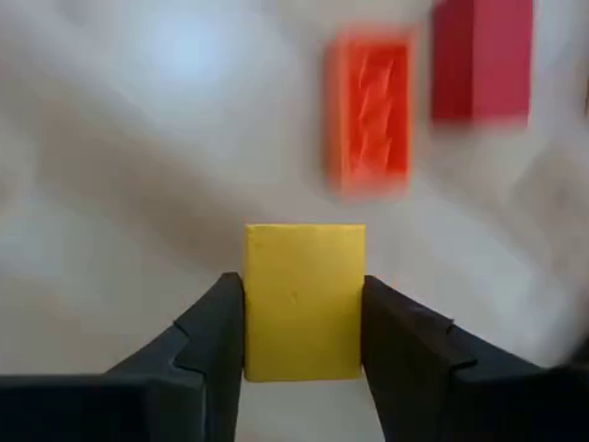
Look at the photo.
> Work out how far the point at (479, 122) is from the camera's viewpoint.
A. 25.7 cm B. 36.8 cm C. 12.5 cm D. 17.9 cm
D. 17.9 cm
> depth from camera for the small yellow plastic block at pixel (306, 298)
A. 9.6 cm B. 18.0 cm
A. 9.6 cm
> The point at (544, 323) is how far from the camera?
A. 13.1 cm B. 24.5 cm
B. 24.5 cm
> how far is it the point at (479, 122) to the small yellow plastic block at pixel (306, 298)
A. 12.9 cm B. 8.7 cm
A. 12.9 cm
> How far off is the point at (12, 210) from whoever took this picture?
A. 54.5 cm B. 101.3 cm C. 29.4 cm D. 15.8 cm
D. 15.8 cm
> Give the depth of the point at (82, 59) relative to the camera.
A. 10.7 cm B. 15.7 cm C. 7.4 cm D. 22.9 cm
B. 15.7 cm
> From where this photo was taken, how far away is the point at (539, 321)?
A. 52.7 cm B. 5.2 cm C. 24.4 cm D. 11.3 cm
C. 24.4 cm
